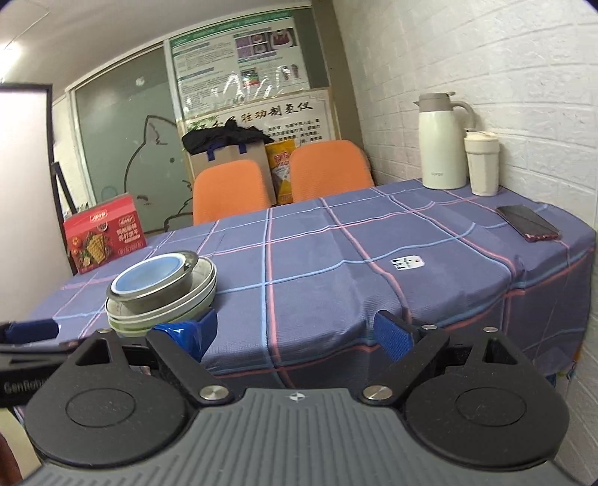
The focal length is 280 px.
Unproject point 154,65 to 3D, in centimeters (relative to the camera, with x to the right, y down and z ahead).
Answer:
(-92.8, -114.0, 133.9)

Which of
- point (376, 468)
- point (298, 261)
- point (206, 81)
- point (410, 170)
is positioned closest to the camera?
point (376, 468)

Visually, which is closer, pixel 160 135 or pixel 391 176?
pixel 391 176

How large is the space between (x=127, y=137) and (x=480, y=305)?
2004 millimetres

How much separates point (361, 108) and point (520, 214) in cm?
129.3

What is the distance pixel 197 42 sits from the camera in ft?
4.271

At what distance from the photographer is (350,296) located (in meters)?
0.311

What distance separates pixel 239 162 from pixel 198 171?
0.378 m

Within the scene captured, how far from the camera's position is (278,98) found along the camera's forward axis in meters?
1.497

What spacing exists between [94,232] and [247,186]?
0.694 metres

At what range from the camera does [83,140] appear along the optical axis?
146.5cm

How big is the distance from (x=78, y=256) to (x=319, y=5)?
6.000 feet

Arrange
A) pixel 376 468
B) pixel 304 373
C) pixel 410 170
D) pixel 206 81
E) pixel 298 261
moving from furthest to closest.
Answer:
1. pixel 206 81
2. pixel 410 170
3. pixel 298 261
4. pixel 304 373
5. pixel 376 468

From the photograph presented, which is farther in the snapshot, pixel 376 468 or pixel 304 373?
pixel 304 373

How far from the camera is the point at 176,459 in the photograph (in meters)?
0.034

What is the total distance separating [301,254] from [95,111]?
197.0cm

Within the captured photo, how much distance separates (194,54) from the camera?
4.381ft

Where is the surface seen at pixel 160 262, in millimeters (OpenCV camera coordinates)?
(-208, 29, 383)

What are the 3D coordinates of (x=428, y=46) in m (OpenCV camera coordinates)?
(0.407, -0.616, 0.641)

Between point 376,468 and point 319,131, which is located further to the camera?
point 319,131

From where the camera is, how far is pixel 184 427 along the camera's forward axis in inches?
1.70

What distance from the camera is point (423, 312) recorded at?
0.262 meters

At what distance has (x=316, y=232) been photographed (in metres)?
0.543
